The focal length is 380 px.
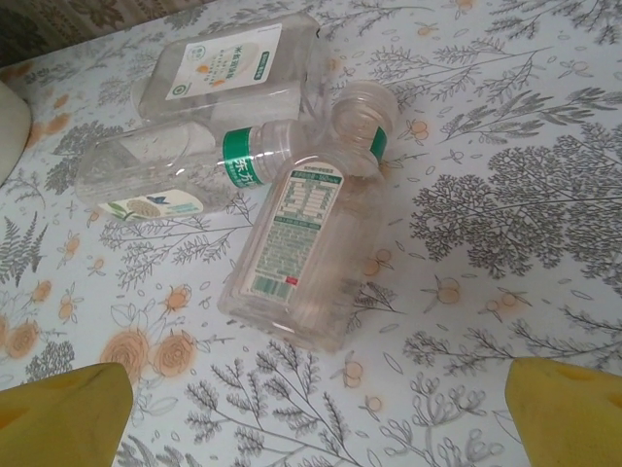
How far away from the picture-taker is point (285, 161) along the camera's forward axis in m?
0.217

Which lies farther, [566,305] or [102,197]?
[102,197]

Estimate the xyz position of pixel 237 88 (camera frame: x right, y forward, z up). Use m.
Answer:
(-0.053, 0.263, 0.101)

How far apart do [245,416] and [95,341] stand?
0.135 m

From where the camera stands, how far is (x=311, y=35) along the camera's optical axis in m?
0.268

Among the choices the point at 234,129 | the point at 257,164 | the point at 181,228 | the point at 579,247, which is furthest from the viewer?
the point at 181,228

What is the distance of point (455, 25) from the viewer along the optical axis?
29.4cm

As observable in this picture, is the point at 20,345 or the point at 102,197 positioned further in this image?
the point at 20,345

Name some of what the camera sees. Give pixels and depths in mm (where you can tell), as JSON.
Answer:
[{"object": "green band", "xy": [236, 158]}, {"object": "white label", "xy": [228, 63], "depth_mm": 281}, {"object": "printed label", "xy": [302, 244], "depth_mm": 184}]

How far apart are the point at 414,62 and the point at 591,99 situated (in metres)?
0.121

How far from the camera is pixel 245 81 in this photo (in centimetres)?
26.3

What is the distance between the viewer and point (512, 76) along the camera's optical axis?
25.7 cm

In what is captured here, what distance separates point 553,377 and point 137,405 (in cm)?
24.2

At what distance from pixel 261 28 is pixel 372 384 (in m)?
0.257

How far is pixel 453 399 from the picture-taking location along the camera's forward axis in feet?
0.610

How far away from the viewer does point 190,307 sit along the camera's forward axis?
0.259 m

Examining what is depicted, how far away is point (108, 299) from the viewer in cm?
28.6

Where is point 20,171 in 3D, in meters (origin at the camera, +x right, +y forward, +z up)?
(-0.315, 0.403, 0.066)
